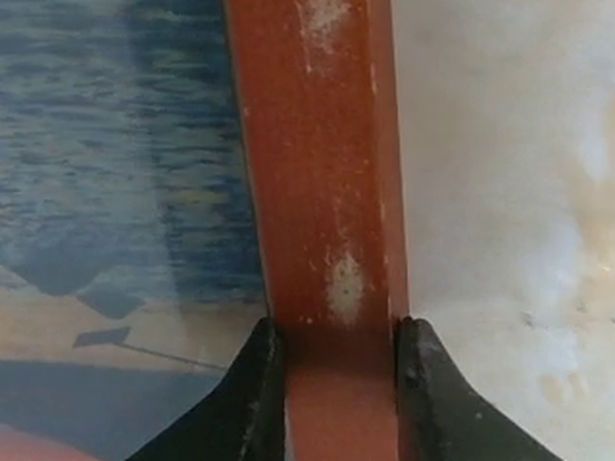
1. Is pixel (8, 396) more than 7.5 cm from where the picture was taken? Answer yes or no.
Yes.
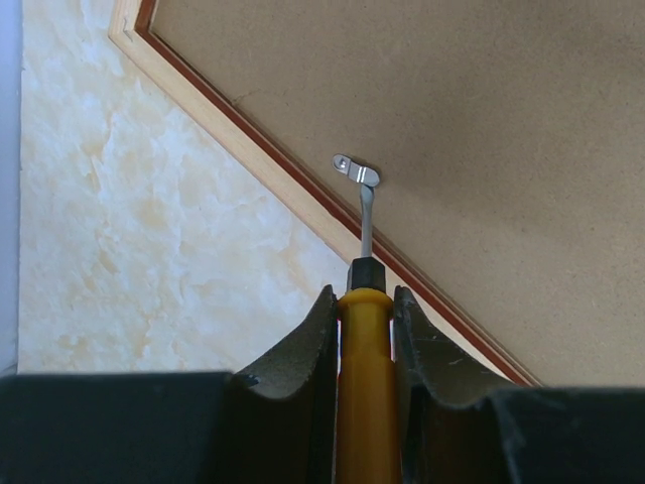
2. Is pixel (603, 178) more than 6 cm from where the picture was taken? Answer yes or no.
Yes.
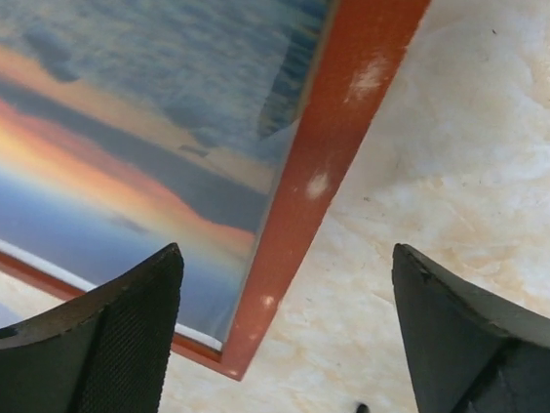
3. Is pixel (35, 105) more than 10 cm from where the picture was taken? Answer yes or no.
Yes.
